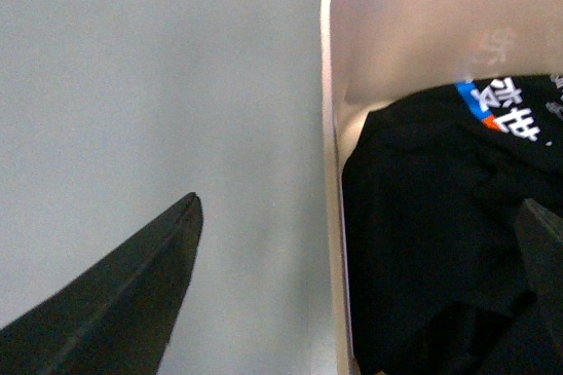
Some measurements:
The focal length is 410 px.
For alignment with the garment at (452, 222), would you move the gripper left or right? Right.
Along the approach axis, how far is the garment at (452, 222) ahead of the jaws in cm? About 14.7 centimetres.
